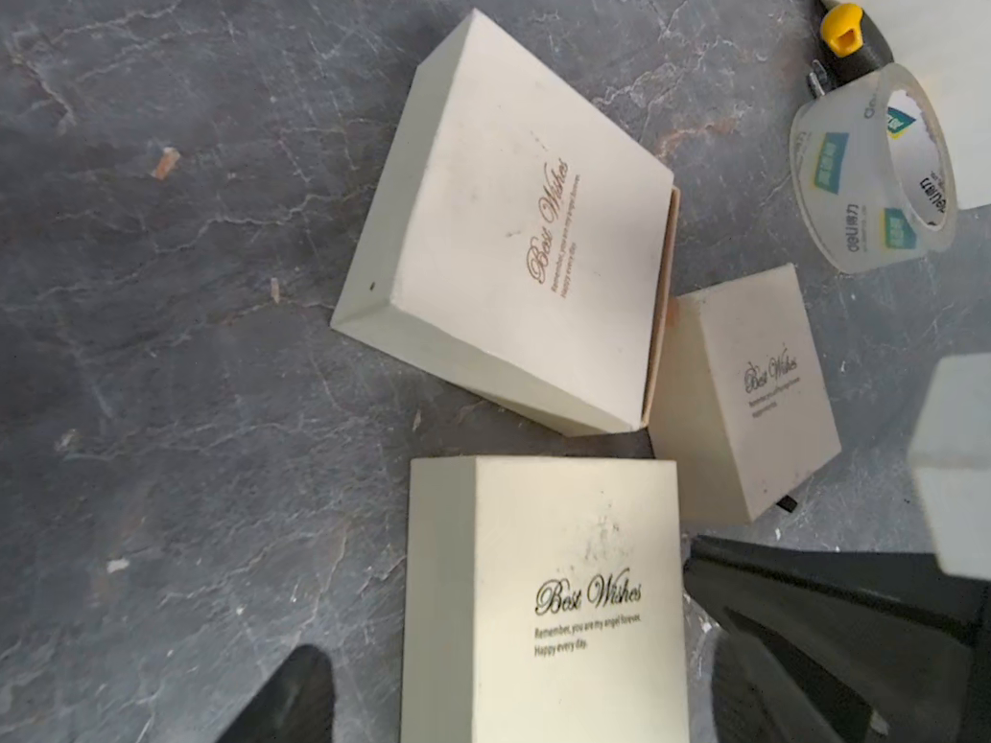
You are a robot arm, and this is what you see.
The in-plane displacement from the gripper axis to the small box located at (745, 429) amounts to 0.082 m to the right and 0.051 m down.
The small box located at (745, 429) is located 0.162 m from the end effector's fingertips.
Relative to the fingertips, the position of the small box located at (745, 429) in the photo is higher.
